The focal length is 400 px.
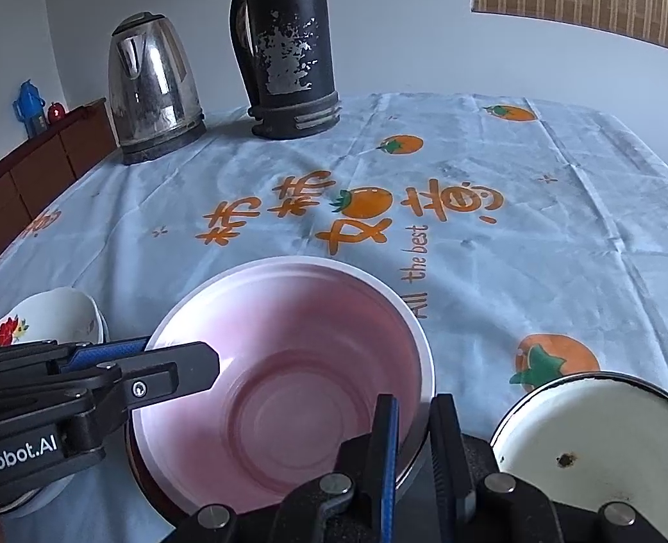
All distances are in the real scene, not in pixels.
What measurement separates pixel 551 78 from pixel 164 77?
1566mm

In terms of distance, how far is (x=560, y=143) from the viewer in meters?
0.438

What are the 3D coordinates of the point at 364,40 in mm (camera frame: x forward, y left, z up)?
(1537, -90, 1032)

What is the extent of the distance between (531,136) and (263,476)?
49.9cm

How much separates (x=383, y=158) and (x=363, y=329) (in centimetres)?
30.8

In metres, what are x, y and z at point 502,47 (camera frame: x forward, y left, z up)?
(1.382, -0.669, 0.988)

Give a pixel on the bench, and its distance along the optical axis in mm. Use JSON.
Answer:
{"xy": [562, 260], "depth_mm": 260}

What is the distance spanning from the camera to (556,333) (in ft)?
0.691

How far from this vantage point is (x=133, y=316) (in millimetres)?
283

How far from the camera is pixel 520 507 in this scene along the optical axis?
0.060m

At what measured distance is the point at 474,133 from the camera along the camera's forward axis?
1.554 ft

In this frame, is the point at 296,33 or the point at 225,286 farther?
the point at 296,33

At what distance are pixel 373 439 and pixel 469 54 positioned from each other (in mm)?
1769

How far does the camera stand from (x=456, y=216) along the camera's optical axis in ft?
1.050

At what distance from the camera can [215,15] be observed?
1.598m

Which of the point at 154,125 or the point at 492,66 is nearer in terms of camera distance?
the point at 154,125

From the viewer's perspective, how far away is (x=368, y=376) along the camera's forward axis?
0.164 m

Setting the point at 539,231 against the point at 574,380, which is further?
the point at 539,231
